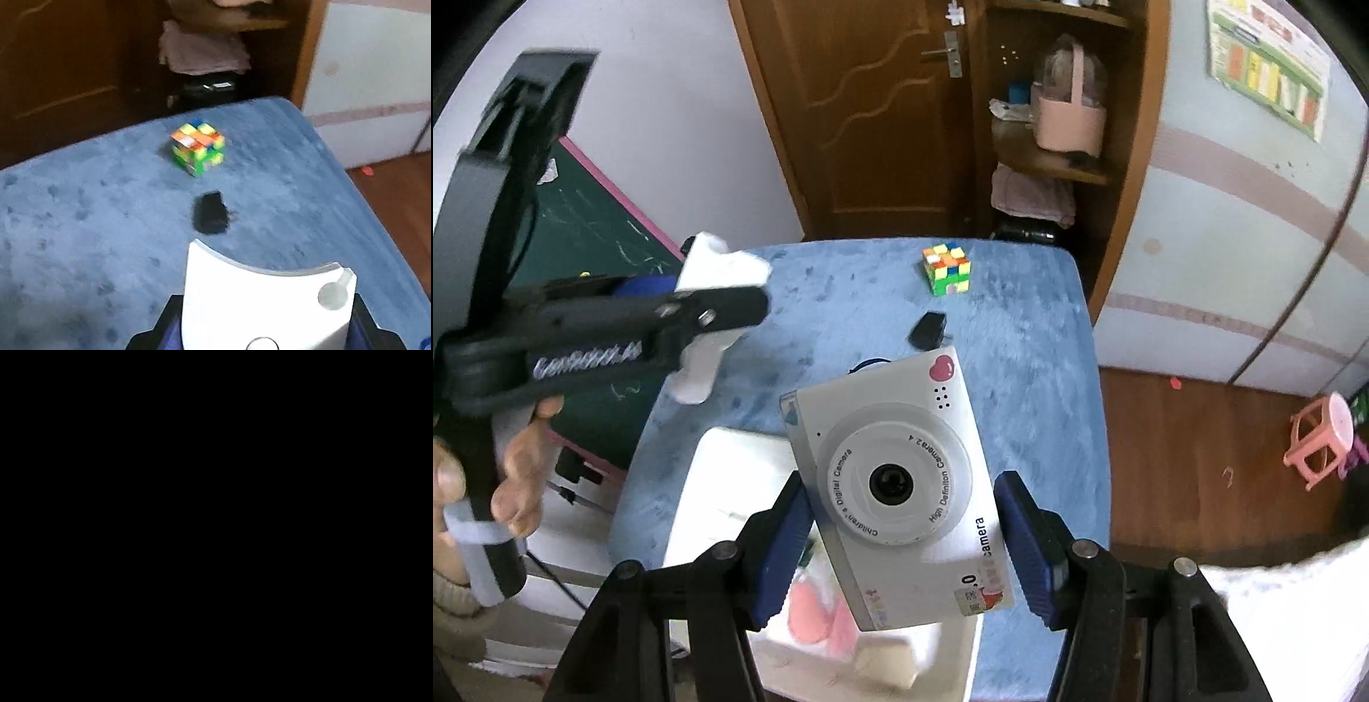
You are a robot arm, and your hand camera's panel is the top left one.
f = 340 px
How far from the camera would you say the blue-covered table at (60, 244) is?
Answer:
about 43.2 cm
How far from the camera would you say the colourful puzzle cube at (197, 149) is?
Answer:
about 47.0 cm
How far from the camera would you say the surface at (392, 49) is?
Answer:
about 91.4 cm
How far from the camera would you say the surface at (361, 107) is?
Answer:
about 110.0 cm
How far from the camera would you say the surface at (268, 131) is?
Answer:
about 56.9 cm
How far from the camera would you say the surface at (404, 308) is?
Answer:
about 36.2 cm
